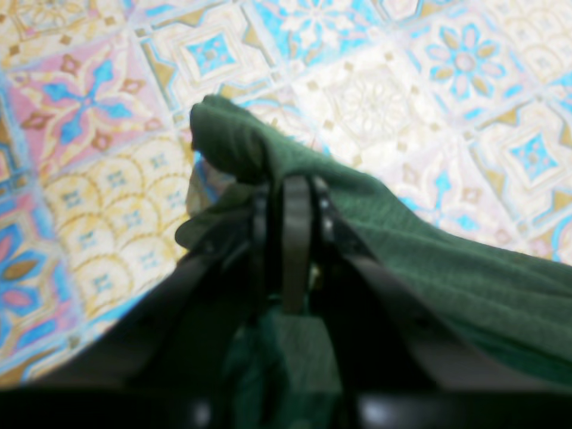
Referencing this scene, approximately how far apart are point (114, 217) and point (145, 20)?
0.149 metres

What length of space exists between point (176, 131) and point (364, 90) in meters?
0.136

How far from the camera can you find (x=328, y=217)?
3.78 inches

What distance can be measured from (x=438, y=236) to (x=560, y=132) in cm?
13.9

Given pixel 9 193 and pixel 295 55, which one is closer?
pixel 9 193

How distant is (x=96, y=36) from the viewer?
23.2 centimetres

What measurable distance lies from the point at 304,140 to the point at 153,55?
0.408 ft

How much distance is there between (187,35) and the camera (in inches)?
9.36

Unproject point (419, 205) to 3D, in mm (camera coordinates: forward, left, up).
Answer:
(215, -89, 6)

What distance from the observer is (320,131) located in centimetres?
22.4

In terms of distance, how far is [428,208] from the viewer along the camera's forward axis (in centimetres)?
21.5

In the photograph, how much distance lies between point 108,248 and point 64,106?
10.4 centimetres

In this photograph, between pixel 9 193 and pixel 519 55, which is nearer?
pixel 9 193

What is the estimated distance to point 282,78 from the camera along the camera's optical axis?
23.4 centimetres

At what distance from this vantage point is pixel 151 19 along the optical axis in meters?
0.239

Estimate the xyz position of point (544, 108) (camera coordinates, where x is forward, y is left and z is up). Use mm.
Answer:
(243, -197, 81)

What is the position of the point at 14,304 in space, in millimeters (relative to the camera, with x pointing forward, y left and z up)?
(183, 154, -51)

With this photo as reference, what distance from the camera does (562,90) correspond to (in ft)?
0.815

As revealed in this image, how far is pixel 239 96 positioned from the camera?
22.8 centimetres

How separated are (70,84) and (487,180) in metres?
0.294
